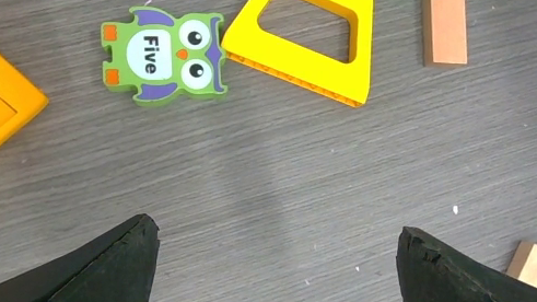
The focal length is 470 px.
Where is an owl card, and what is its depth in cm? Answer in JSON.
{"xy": [164, 49], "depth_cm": 27.0}
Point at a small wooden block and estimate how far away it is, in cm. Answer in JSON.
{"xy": [535, 263], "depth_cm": 32.0}
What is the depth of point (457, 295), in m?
0.097
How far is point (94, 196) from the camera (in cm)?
27.7
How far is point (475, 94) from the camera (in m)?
0.330
